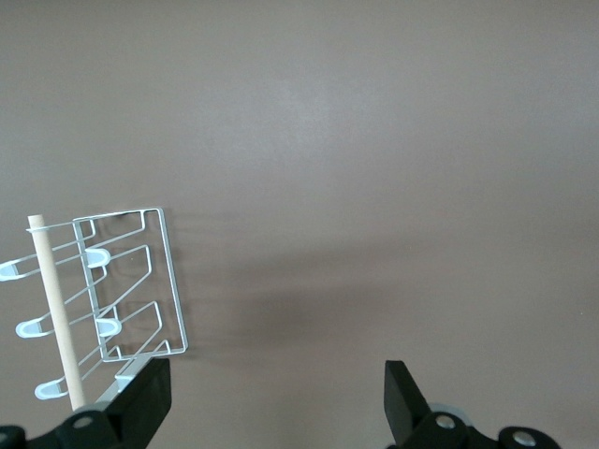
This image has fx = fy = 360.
Along the gripper's pointing direction, the wooden dowel at pixel (36, 220) lies ahead of the fingertips by 21 cm.
Pointing the fingers straight at the wooden dowel at pixel (36, 220) calls for a shift of 26 cm to the left and 5 cm up.
